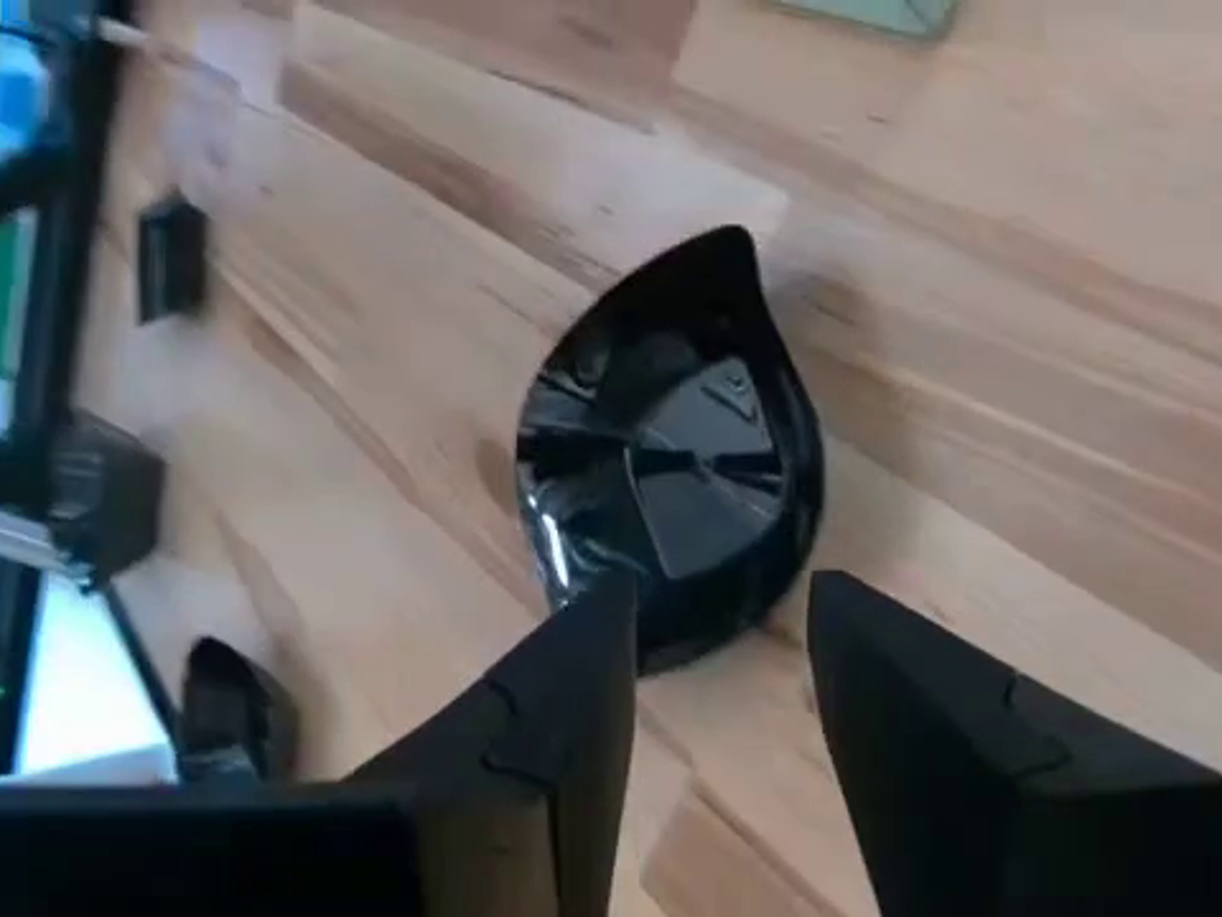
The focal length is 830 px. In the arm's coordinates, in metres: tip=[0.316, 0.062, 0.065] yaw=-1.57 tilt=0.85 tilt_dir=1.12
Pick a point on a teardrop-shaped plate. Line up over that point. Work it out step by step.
Teardrop-shaped plate: at (678, 459)
Spot straight below the gripper: (983, 550)
Error right in the picture ≈ -0.053 m
Error up in the picture ≈ 0.017 m
Picture right, in the arm's axes = (cos(yaw), sin(yaw)) = (cos(-1.57), sin(-1.57)) = (0.001, -1.000)
Picture up, in the arm's axes = (-sin(yaw), cos(yaw)) = (1.000, 0.001)
Move = error right × picture right + error up × picture up = -0.053 × (0.001, -1.000) + 0.017 × (1.000, 0.001) = (0.017, 0.053) m
New position = tip + move = (0.316, 0.062) + (0.017, 0.053) = (0.333, 0.115) m
Length of the move = √(0.017² + 0.053²) = 0.056 m
Already lined up (within 0.02 m)? 0.056 ≥ 0.02, so no
